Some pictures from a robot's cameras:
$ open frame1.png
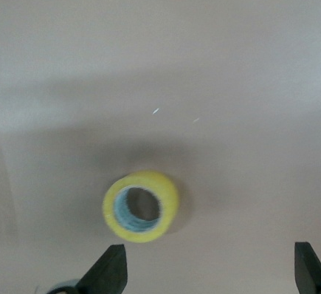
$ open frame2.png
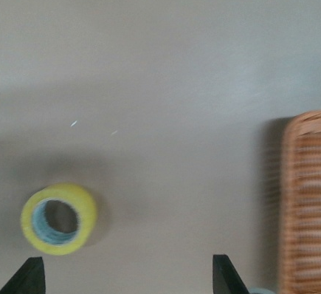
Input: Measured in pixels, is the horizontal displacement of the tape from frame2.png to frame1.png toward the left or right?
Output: right
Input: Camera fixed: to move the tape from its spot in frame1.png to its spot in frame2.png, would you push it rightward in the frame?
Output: no
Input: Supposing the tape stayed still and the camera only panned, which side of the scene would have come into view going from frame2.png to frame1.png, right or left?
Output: left
